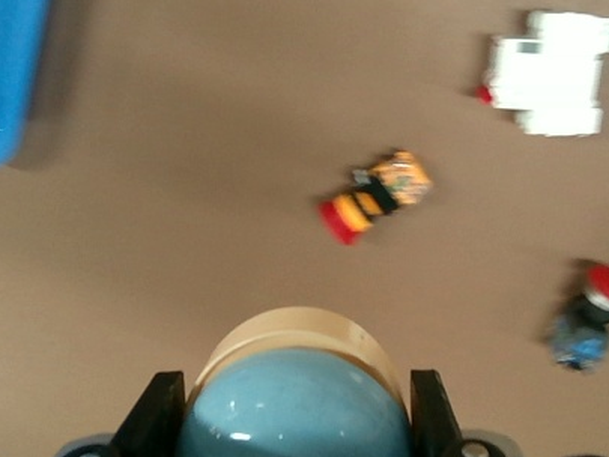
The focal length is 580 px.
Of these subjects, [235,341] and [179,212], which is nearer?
[235,341]

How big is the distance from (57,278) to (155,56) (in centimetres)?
21.7

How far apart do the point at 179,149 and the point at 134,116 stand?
4.1 centimetres

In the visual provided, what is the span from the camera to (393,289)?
1.533 ft

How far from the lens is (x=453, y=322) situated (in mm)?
472

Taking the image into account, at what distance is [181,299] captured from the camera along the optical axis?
1.645 feet

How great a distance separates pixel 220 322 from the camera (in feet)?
1.657

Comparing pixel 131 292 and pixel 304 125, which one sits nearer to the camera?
pixel 304 125

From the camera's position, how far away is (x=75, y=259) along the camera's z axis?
50.1 cm

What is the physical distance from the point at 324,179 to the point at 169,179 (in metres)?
0.122

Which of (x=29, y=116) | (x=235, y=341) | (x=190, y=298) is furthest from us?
(x=190, y=298)

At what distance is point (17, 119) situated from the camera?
1.389 feet

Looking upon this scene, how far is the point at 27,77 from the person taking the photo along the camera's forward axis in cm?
41.2

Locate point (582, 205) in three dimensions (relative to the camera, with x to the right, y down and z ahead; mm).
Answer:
(204, -17, 416)

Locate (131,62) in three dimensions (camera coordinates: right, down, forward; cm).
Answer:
(-12.6, -12.2, 42.4)

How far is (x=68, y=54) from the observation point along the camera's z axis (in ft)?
1.405

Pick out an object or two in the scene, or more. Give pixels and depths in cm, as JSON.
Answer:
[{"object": "red-capped blue switch", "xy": [593, 313], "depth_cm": 41.6}]

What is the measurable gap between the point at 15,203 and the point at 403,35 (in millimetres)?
340
